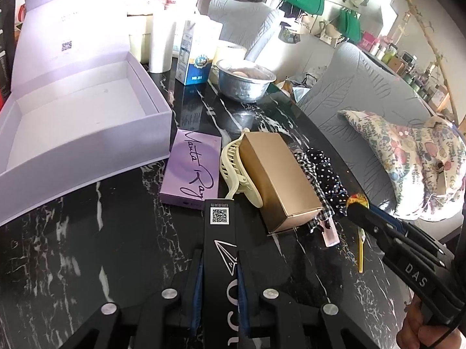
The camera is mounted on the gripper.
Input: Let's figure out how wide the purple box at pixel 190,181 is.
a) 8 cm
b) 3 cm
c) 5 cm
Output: c
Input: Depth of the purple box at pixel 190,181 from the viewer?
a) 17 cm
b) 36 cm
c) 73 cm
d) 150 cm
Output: a
